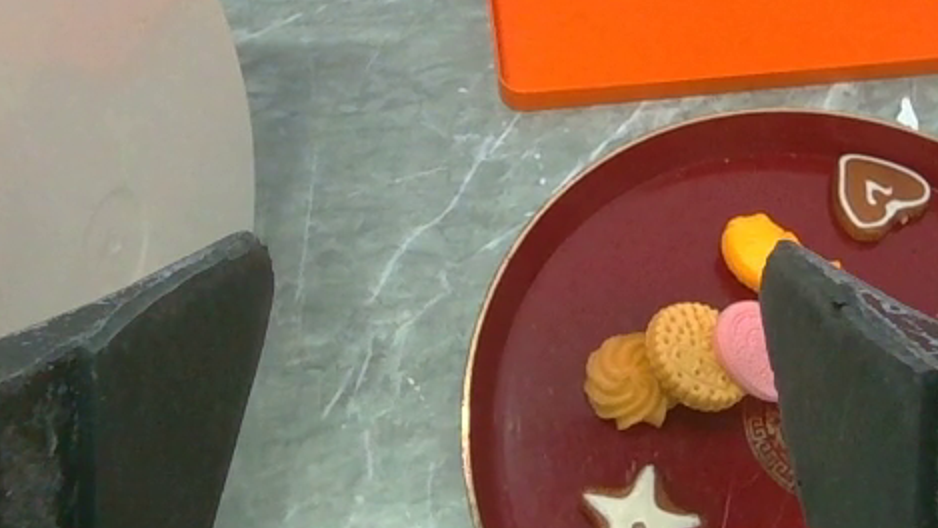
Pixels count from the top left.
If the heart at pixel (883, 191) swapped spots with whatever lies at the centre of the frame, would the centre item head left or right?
right
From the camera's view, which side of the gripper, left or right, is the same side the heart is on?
right
